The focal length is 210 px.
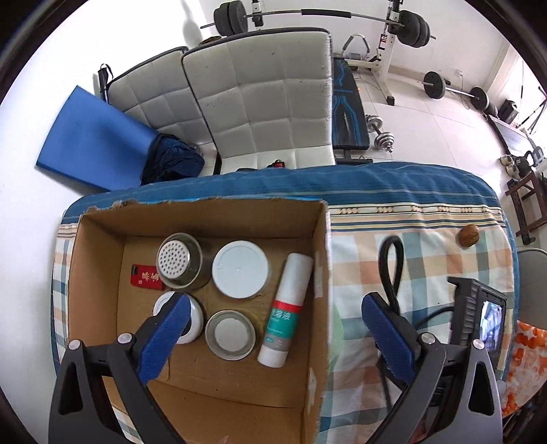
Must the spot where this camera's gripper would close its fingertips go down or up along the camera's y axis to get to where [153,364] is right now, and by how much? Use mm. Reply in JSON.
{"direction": "down", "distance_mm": 22}

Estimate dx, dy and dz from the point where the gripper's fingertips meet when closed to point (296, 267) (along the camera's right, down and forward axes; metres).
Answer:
(0.025, 0.005, 0.102)

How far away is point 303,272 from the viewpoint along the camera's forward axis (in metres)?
0.231

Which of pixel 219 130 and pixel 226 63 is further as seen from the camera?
pixel 219 130

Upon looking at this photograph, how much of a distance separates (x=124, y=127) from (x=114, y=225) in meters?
0.549

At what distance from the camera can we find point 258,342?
238 mm

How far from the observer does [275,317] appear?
219 millimetres

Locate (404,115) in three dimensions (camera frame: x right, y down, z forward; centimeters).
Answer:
(100.1, -89.9, 119.5)

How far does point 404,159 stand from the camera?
1082 mm

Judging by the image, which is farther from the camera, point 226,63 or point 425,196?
point 226,63

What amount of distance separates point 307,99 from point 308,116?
0.061m

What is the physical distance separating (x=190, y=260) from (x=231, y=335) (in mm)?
101

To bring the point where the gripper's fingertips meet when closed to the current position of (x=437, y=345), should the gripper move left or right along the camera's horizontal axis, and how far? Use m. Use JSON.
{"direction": "right", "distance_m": 0.066}

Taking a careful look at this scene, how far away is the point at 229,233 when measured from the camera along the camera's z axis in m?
0.264

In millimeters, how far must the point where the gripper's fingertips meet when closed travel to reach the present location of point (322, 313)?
69

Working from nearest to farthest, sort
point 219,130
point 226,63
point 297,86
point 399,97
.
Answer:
point 226,63
point 297,86
point 219,130
point 399,97

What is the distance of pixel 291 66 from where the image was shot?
0.411 m

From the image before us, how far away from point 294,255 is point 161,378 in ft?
0.915

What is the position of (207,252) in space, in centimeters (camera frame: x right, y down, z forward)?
(-8.8, 2.6, 26.7)

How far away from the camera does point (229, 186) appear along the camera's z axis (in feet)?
0.999

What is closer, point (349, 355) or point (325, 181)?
point (349, 355)

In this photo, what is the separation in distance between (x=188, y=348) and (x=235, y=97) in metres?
0.597

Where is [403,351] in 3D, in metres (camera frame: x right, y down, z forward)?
(0.051, 0.048, 0.062)

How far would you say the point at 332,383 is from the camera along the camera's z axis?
0.694ft

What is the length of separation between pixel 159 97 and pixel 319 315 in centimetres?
79.5

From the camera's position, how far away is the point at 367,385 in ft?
0.665

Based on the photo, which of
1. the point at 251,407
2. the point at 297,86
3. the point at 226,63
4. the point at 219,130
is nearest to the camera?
the point at 251,407
